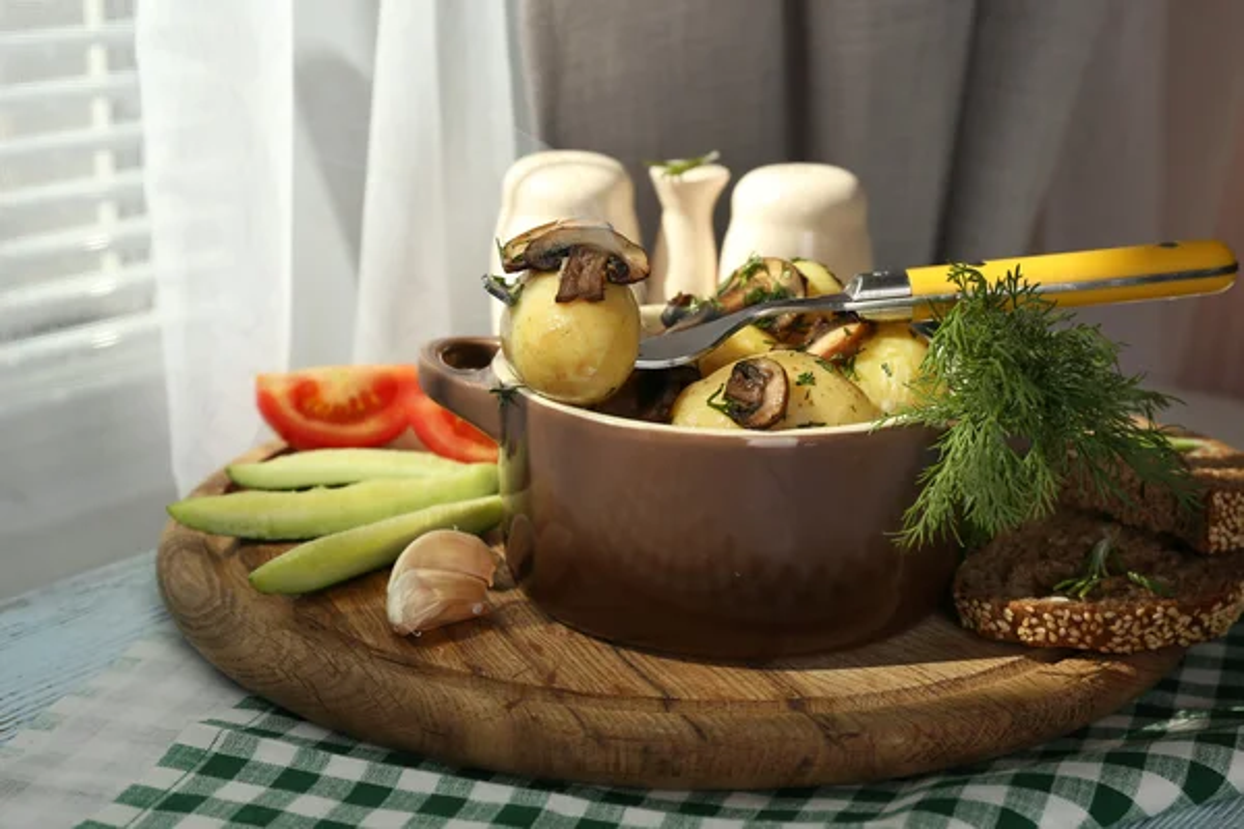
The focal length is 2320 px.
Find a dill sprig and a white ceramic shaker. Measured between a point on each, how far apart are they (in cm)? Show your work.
Dill sprig: at (1025, 415), depth ≈ 62.3 cm
White ceramic shaker: at (564, 199), depth ≈ 82.1 cm
Difference in the image plane ≈ 15.0 cm
Depth difference = 82.1 - 62.3 = 19.8 cm
Total distance = √(difference in the image plane² + depth difference²) = √(15.0² + 19.8²) = 24.8 cm
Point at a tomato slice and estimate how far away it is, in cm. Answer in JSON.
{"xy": [338, 405], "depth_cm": 80.8}
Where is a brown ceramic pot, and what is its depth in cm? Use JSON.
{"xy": [697, 521], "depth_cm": 63.7}
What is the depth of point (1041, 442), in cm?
62.8
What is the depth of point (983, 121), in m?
0.981
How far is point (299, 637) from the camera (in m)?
0.657
